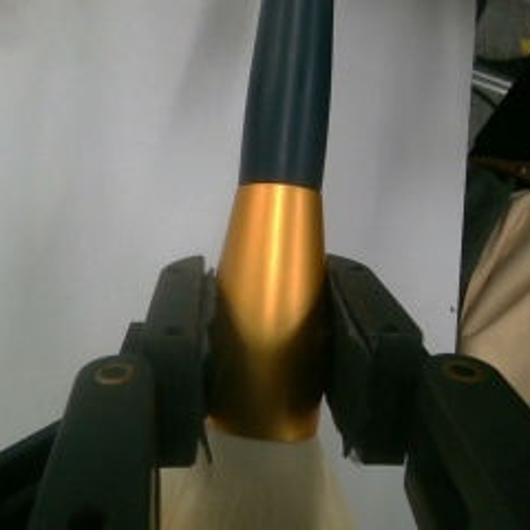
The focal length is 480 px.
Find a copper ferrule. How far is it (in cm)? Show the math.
Location: (266, 327)
Edge pixels: (268, 184), (268, 438)
Apparent span = 438 − 184 = 254 px
Actual span ≈ 4.2 cm
Distance from the camera = focal length × actual span / apparent span = 480 × 4.2 / 254 = 7.9 cm
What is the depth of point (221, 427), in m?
0.083
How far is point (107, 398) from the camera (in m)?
0.064
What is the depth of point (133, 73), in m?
0.203
